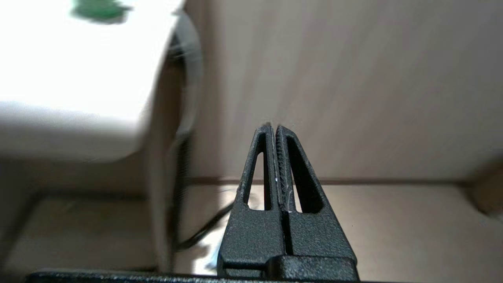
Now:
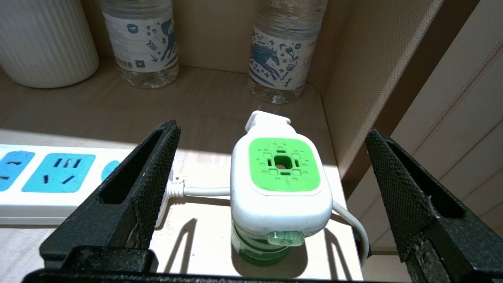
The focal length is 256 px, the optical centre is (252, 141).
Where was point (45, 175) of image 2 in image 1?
out of view
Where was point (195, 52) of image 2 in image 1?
out of view
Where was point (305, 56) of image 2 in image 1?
out of view
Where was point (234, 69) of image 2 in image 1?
out of view
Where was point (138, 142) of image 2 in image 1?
out of view
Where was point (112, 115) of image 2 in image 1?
out of view
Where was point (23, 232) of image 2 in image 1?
out of view
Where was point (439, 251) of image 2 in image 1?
on the gripper
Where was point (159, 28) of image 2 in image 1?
out of view
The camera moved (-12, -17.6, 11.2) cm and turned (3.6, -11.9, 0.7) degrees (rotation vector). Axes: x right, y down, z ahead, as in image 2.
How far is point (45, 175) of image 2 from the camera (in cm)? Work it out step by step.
In image 1: out of view, so can't triangulate
Depth: about 16.5 cm
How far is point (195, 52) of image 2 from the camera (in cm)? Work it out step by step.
In image 1: out of view, so can't triangulate
Depth: about 31.9 cm
